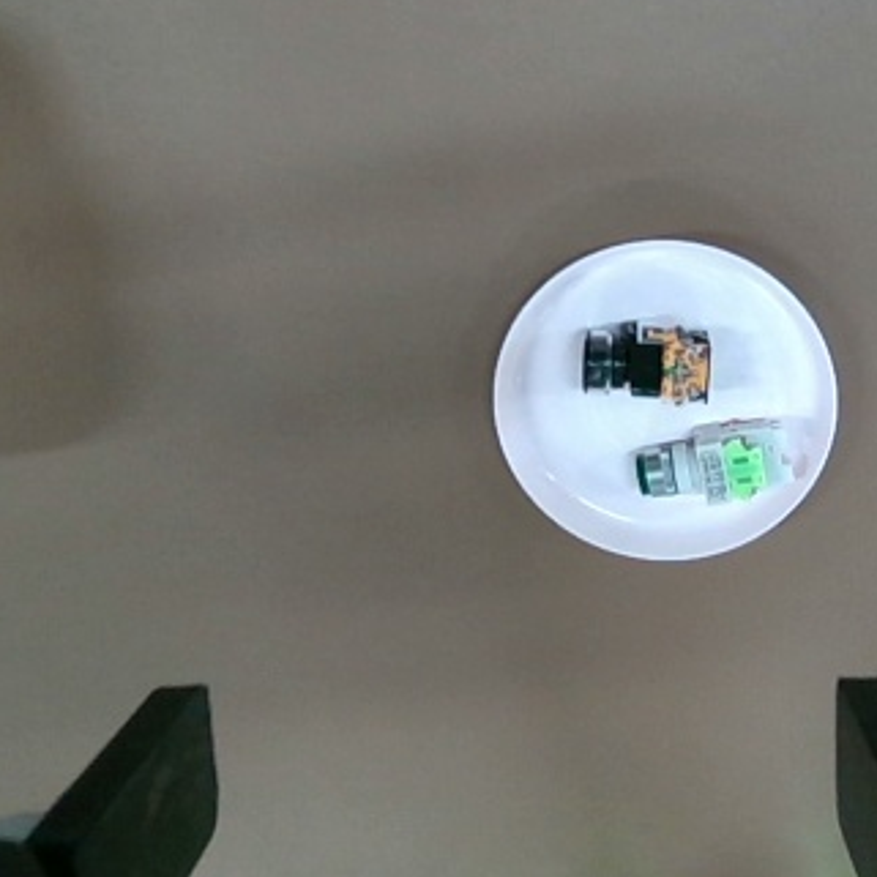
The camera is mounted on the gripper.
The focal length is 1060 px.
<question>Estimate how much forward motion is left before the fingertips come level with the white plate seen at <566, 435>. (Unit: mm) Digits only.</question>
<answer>423</answer>
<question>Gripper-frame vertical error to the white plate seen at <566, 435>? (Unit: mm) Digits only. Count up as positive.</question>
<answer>-56</answer>
